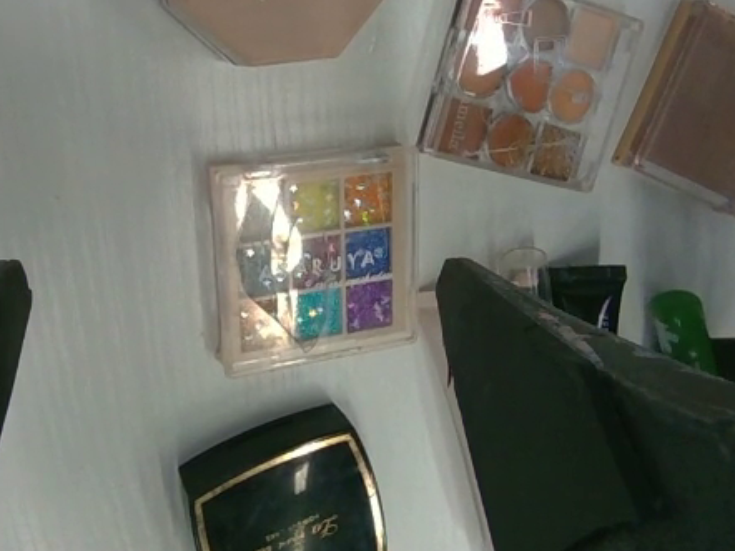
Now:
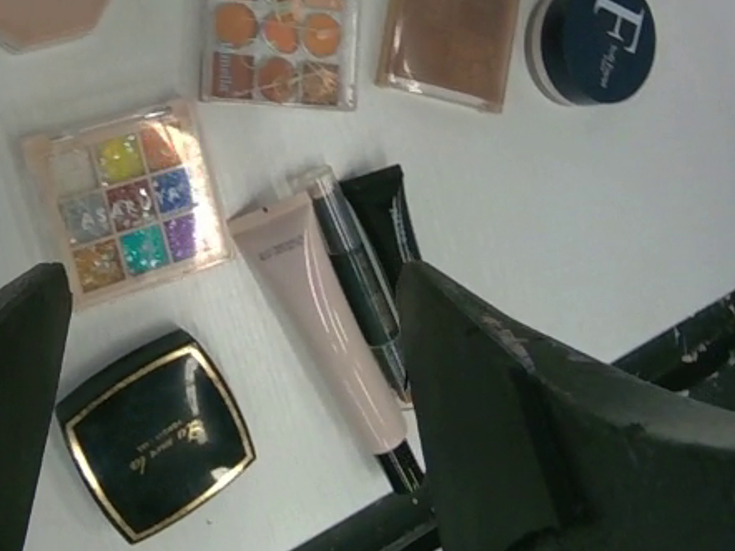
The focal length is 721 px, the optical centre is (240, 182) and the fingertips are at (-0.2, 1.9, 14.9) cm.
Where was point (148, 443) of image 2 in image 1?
[279, 533]
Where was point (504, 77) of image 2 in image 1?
out of view
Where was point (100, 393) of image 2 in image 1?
[239, 472]
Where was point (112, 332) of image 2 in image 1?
[262, 401]
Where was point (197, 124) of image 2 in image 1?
[411, 179]
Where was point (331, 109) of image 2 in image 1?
[561, 185]
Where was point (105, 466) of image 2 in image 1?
out of view
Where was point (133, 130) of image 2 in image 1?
[339, 176]
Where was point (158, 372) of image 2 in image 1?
[307, 458]
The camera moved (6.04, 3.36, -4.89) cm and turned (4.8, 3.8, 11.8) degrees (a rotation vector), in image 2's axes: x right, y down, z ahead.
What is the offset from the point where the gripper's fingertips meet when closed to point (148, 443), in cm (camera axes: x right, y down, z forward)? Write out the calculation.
Match in image 1: (279, 533)
Lens distortion: small
With the camera's turn undone = (279, 533) rotated by (-4.8, -3.8, -11.8) degrees = (312, 597)
Parallax in x = 312 − 148 = 164 px
Pixels from centre = 312 − 240 = 72 px
Depth = (focal length × move right − pixels from centre × move ahead) ÷ parallax = (721 × 6.04 − 72 × (-4.89)) ÷ 164 = (4354.84 − (-352.08)) ÷ 164 = 4706.92 ÷ 164 = 28.7 cm
Right of the camera = (x − centre x) × depth ÷ focal length = (148 − 240) × 28.7 ÷ 721 = -3.7 cm
Down from the camera = (y − centre y) × depth ÷ focal length = (443 − 182) × 28.7 ÷ 721 = 10.4 cm
From the fingertips = (right, down, depth) − fingertips = (-3.7, 10.4, 28.7) − (-0.2, 1.9, 14.9) = (-3.5, 8.5, 13.8) cm
Between the fingers? no
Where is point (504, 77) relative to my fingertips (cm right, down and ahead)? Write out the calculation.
Match in image 1: out of view, so can't triangulate
Depth by eye ≈ 35.1 cm
Right of the camera = (x − centre x) × depth ÷ focal length = (504 − 240) × 35.1 ÷ 721 = 12.9 cm
Down from the camera = (y − centre y) × depth ÷ focal length = (77 − 182) × 35.1 ÷ 721 = -5.1 cm
From the fingertips = (right, down, depth) − fingertips = (12.9, -5.1, 35.1) − (-0.2, 1.9, 14.9) = (13.1, -7.0, 20.2) cm
Between the fingers? no
